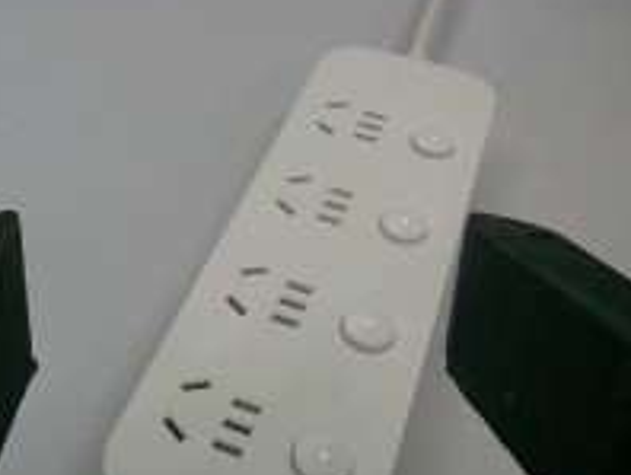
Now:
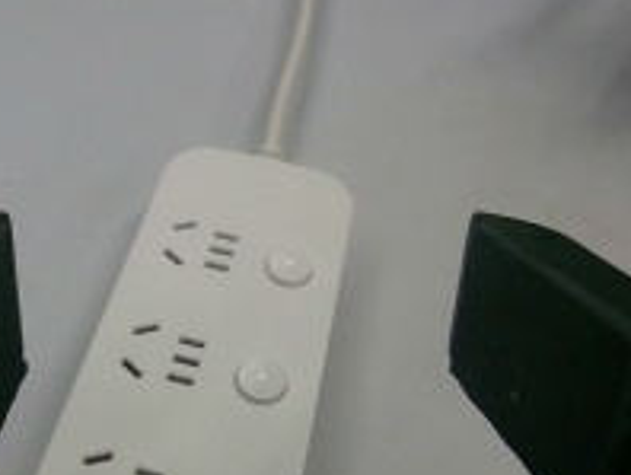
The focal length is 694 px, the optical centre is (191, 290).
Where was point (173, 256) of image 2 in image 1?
[325, 127]
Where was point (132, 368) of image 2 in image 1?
[286, 208]
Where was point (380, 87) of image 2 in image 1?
[521, 24]
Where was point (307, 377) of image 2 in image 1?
[448, 228]
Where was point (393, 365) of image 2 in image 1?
hidden
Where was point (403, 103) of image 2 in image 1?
[543, 38]
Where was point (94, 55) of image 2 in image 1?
out of view
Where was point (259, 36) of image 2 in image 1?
out of view
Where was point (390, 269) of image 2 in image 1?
[524, 172]
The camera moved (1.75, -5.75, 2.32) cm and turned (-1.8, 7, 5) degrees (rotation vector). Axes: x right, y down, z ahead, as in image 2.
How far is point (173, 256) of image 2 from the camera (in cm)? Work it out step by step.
In image 1: (325, 127)
Lens distortion: small
Without the rotation = (325, 127) rotated by (1.8, -7, -5) degrees = (224, 99)
Parallax in y = 99 - 256 = -157 px
Pixels from centre = 99 - 290 = -191 px
Depth = (focal length · move down - pixels from centre · move ahead) / parallax = (694 · (-5.75) - (-191) · 2.32) / (-157) = (-3990.5 - (-443.12)) / (-157) = -3547.38 / (-157) = 22.6 cm
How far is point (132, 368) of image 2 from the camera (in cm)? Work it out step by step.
In image 1: (286, 208)
Lens distortion: small
Without the rotation = (286, 208) rotated by (1.8, -7, -5) degrees = (193, 182)
Parallax in y = 182 - 368 = -186 px
Pixels from centre = 182 - 290 = -108 px
Depth = (focal length · move down - pixels from centre · move ahead) / parallax = (694 · (-5.75) - (-108) · 2.32) / (-186) = (-3990.5 - (-250.56)) / (-186) = -3739.94 / (-186) = 20.1 cm
